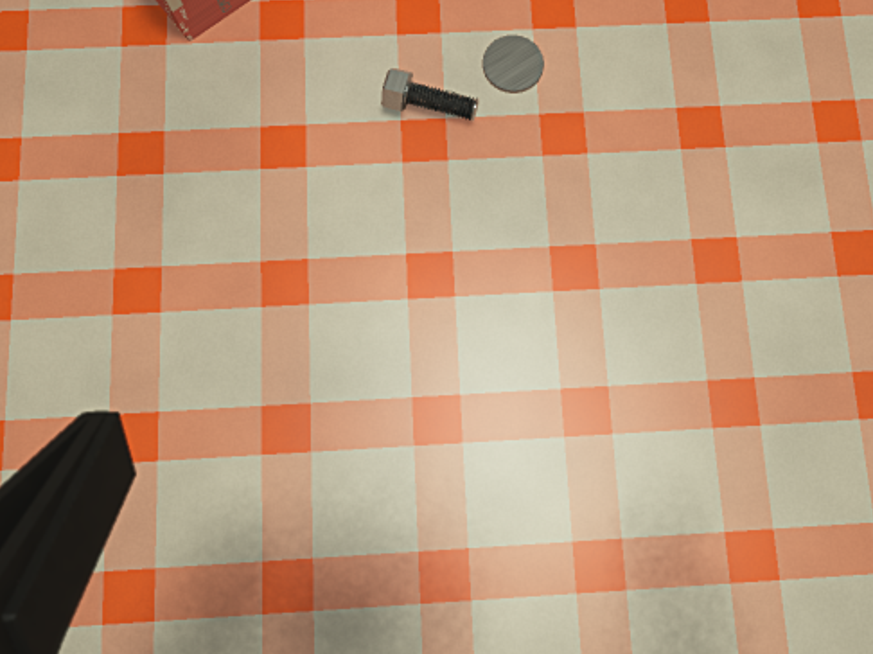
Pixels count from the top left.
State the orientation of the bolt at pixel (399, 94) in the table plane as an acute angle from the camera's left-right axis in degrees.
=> about 16°
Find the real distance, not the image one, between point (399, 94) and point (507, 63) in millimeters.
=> about 40 millimetres
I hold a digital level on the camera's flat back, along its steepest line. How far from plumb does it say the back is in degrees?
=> about 78°
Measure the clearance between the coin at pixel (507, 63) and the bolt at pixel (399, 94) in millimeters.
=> about 10 millimetres
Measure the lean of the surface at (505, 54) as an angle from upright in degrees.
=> about 90°
